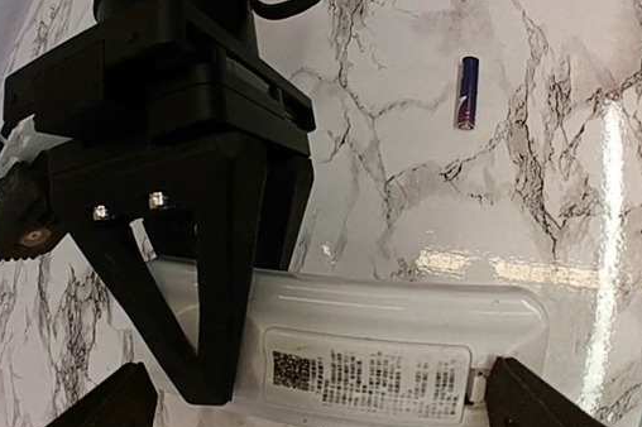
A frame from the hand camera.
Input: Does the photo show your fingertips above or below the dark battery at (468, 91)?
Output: Below.
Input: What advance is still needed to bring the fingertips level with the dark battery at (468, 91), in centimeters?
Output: 16.3 cm.
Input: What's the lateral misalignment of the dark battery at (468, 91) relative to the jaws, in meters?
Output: Right 0.085 m.
